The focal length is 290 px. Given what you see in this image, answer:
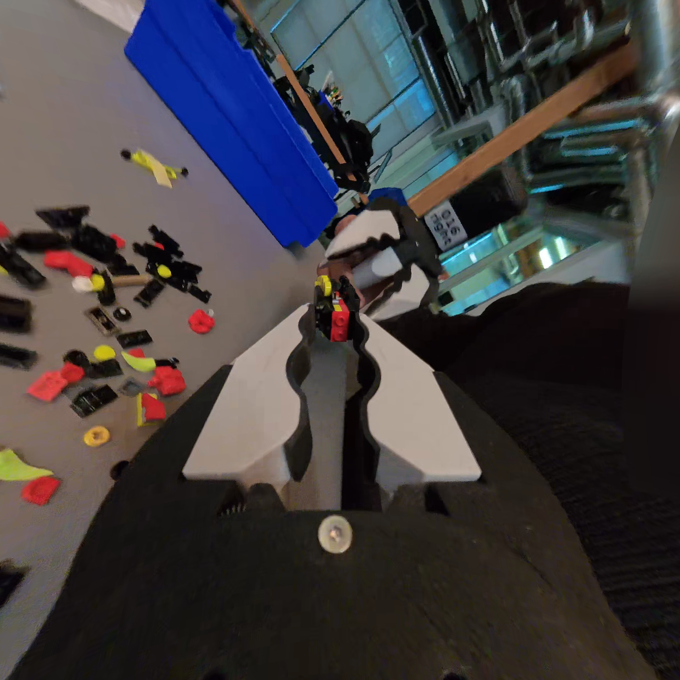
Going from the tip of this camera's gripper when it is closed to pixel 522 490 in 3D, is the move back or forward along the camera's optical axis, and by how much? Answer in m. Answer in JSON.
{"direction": "back", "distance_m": 0.092}

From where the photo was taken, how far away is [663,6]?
1619 mm

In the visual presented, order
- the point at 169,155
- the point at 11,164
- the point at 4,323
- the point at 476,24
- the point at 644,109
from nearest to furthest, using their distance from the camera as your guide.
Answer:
the point at 4,323 < the point at 11,164 < the point at 169,155 < the point at 644,109 < the point at 476,24

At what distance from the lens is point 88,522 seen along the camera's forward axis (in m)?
0.109

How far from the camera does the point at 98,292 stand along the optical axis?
0.506ft

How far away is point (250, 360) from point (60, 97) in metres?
0.270

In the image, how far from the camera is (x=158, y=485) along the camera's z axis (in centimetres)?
6.1

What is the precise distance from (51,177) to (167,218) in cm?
7.5

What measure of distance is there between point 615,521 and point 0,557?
0.895ft

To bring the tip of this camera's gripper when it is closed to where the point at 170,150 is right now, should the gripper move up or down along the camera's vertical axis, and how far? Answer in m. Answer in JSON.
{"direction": "up", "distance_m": 0.183}

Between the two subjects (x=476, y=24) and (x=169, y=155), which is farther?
(x=476, y=24)

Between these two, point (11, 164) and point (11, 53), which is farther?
point (11, 53)

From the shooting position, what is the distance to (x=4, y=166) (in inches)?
5.83

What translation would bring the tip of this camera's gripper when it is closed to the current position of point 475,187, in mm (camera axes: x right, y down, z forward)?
(112, -112, 84)

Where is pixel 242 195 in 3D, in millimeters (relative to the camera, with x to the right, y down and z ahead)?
(-135, -200, 394)

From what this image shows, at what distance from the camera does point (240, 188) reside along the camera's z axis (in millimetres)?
389

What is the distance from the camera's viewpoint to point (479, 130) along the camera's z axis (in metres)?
3.821

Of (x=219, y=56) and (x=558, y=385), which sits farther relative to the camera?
(x=219, y=56)

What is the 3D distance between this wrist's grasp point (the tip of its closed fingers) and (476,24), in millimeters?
5660

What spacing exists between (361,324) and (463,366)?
0.839ft

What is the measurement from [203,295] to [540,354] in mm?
316

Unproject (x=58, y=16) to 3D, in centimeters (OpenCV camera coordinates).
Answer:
(-24.6, -28.4, 25.0)

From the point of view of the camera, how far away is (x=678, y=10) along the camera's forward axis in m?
1.623

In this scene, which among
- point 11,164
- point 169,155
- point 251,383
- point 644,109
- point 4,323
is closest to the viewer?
point 251,383

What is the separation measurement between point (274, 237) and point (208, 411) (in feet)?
1.296

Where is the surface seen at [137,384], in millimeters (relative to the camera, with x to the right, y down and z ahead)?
(-103, 23, 145)

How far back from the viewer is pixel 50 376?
0.116m
